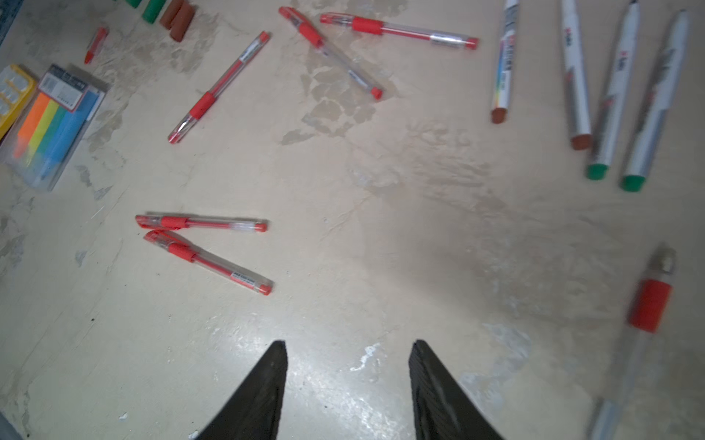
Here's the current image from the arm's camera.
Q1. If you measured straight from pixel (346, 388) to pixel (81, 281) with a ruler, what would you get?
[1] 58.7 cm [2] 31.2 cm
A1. 2

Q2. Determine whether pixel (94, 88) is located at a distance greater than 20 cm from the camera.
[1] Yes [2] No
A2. 1

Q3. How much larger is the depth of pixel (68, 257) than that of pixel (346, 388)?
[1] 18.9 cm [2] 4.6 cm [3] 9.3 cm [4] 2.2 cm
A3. 3

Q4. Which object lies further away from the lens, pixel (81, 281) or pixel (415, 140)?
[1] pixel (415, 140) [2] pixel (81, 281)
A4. 2

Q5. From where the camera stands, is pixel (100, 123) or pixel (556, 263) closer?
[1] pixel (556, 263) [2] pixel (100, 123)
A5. 1

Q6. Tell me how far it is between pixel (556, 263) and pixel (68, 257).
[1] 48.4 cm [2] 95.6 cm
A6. 1

